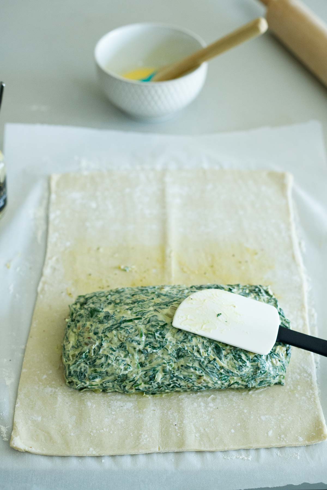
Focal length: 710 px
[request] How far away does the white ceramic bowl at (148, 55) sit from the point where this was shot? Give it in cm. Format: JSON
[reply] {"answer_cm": 85.9}
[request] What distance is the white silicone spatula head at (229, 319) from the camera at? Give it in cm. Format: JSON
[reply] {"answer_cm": 61.2}
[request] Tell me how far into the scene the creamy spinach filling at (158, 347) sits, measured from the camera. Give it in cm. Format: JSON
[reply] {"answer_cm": 60.9}
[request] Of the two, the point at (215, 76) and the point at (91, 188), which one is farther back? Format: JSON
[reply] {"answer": "point at (215, 76)"}
